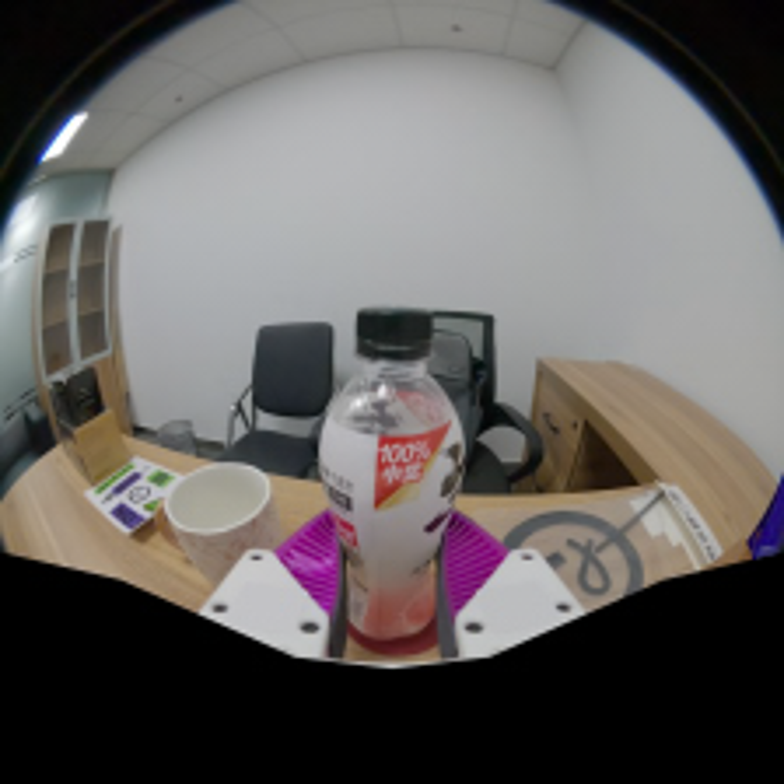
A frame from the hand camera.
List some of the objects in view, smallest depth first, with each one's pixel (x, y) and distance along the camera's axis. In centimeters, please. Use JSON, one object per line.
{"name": "white ceramic cup", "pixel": [218, 512], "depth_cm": 22.1}
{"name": "black office chair", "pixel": [463, 365], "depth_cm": 87.2}
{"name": "black backpack", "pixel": [453, 362], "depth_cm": 87.8}
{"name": "black office chair", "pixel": [292, 369], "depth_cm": 121.4}

